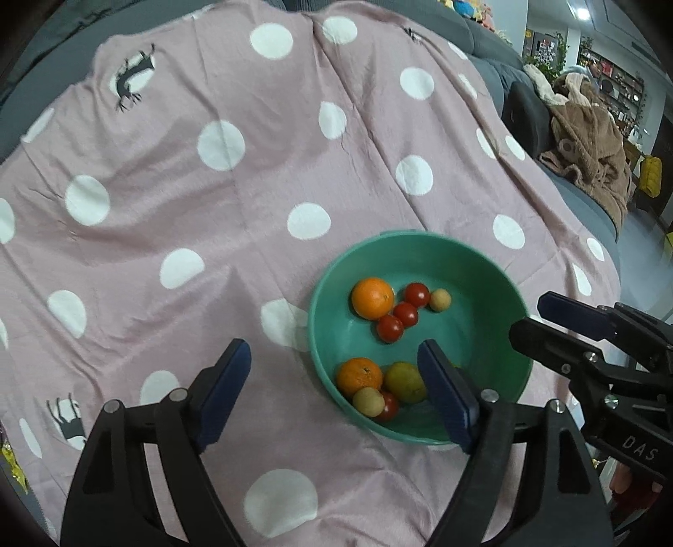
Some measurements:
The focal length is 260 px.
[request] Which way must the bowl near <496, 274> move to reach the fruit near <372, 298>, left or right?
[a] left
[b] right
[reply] a
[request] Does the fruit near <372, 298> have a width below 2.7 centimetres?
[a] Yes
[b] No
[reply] b
